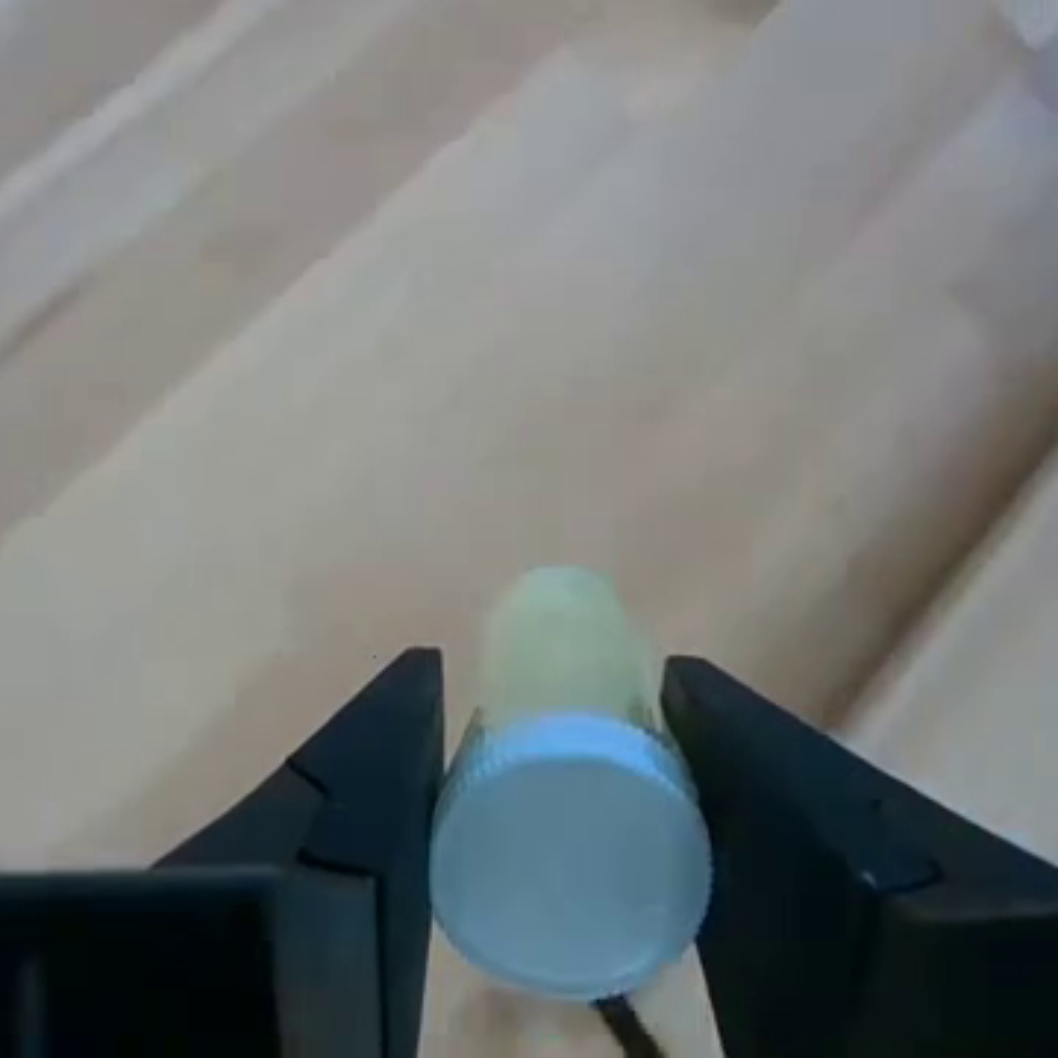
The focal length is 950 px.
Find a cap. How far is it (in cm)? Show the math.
Position in the image: (571, 847)
Edges: (570, 715), (570, 997)
Apparent size = 997 - 715 = 282 px
True size ≈ 2.6 cm
Distance = focal length * true size / apparent size = 950 * 2.6 / 282 = 8.8 cm
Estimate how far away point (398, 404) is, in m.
0.361
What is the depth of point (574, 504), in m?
0.373
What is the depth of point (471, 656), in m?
0.361
